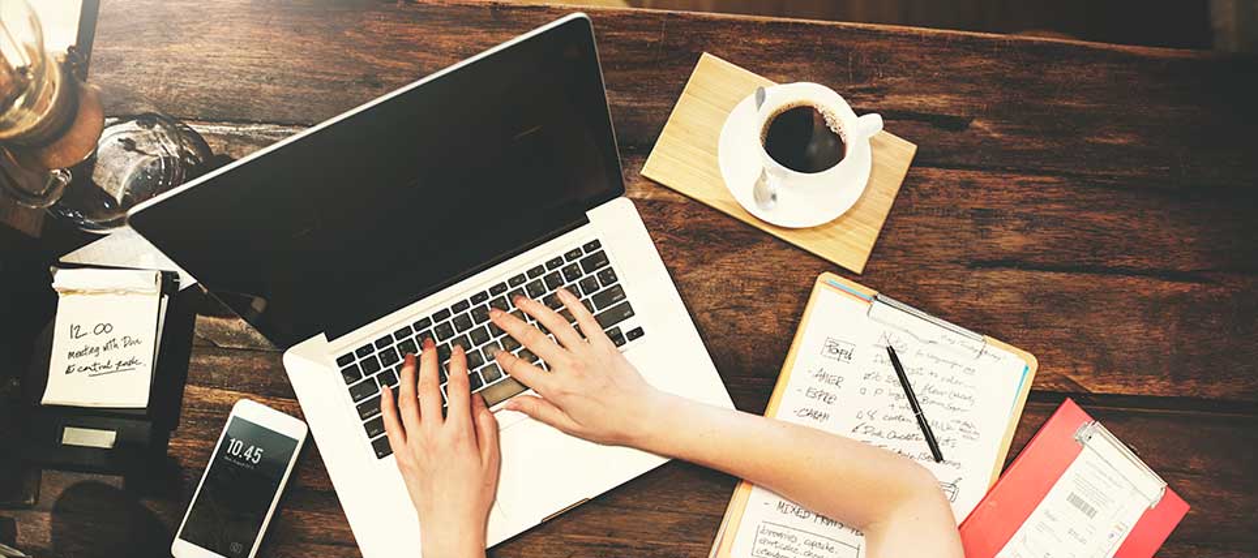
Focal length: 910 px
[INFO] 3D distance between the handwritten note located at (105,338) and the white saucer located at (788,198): 0.615 m
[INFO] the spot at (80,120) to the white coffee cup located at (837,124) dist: 0.647 m
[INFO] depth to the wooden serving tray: 0.847 m
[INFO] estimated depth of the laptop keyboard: 0.806 m
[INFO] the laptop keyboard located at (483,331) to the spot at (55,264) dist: 0.393 m
